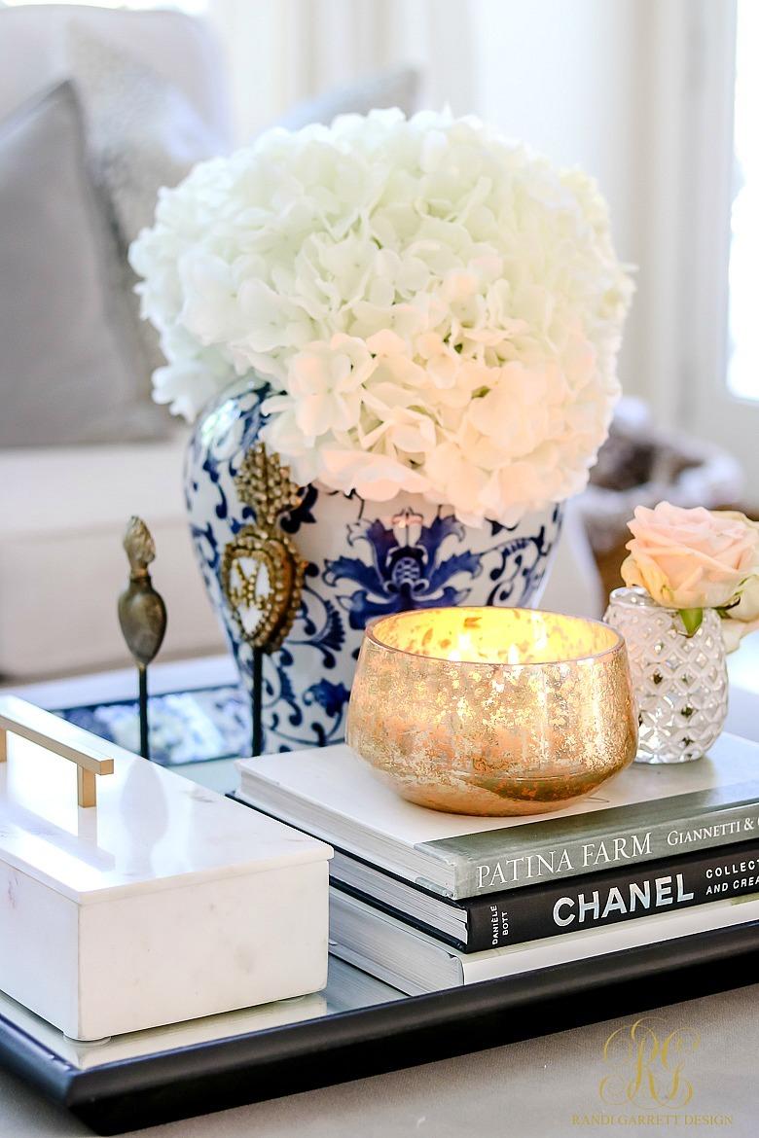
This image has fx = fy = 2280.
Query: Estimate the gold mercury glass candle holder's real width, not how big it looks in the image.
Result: 0.15 m
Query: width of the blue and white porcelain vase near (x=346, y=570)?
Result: 0.22 m
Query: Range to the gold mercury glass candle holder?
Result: 1.17 m
